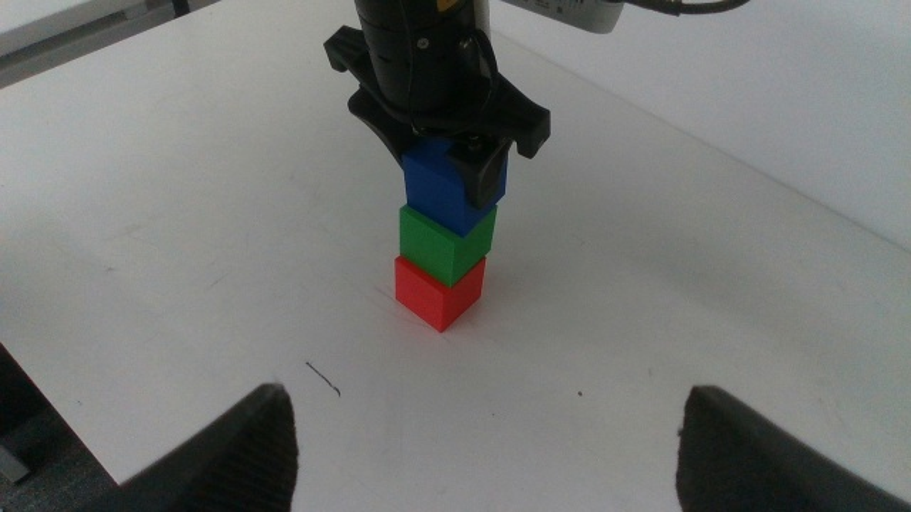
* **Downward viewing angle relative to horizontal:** 49 degrees
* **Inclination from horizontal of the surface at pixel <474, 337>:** 0 degrees
